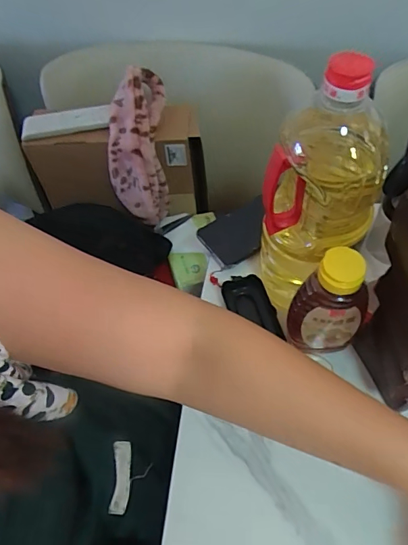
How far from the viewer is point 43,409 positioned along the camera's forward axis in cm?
34.0

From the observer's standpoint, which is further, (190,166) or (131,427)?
(190,166)

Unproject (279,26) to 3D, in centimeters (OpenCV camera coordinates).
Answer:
(10.7, -35.0, 61.8)

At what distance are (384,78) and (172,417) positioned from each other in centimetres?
62.8

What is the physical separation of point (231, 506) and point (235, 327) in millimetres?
214

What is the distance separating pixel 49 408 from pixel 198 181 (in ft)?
1.552

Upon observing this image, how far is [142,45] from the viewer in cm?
72.4

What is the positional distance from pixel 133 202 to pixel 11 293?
458 mm

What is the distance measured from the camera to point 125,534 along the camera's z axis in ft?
1.432

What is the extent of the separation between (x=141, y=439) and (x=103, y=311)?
27.4 centimetres

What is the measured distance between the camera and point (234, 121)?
83.6 cm

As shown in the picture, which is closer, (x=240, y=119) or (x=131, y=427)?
(x=131, y=427)

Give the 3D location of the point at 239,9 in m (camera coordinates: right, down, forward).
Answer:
(0.047, -0.346, 0.573)

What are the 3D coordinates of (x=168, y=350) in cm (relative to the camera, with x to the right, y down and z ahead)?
(-2.6, 5.7, 32.0)

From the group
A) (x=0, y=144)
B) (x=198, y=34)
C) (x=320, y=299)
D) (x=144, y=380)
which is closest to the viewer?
(x=144, y=380)

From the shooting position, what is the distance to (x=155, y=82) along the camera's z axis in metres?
0.662

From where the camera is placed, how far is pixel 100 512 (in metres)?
0.419

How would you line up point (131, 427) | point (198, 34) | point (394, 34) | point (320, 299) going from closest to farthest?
point (320, 299) → point (131, 427) → point (394, 34) → point (198, 34)

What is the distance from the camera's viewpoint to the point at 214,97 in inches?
31.73

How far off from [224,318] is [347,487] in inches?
9.48

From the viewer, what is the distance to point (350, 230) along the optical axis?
43.9 centimetres

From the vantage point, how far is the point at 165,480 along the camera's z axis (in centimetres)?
49.6
